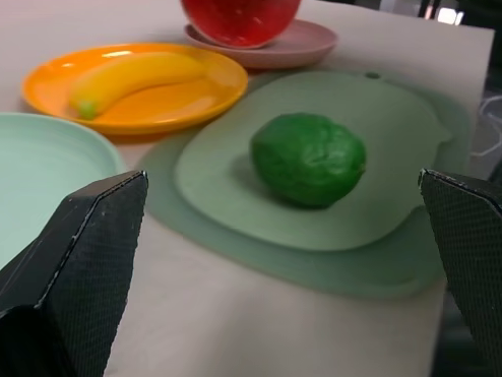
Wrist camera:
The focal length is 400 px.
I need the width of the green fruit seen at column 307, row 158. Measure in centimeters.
6.4 centimeters
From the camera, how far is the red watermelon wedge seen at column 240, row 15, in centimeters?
48.8 centimeters
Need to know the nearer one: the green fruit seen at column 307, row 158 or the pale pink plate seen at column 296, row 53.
the green fruit
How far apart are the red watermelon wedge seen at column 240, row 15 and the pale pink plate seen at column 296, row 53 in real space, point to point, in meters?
0.110 meters
